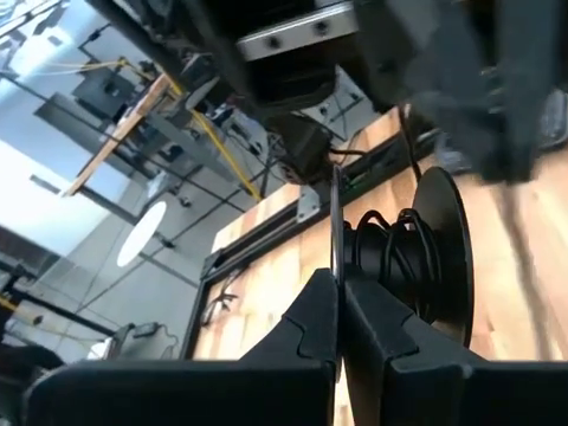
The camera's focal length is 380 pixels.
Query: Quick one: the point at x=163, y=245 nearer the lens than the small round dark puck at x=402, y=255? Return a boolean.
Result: false
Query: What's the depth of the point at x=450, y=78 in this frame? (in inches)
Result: approximately 3.4 inches
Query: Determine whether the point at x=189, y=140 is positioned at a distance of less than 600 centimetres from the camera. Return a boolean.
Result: true
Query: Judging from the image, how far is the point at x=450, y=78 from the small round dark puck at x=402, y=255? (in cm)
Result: approximately 6.1 centimetres
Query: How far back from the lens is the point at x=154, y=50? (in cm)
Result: approximately 94.2 centimetres
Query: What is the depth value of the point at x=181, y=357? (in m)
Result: approximately 0.714 metres
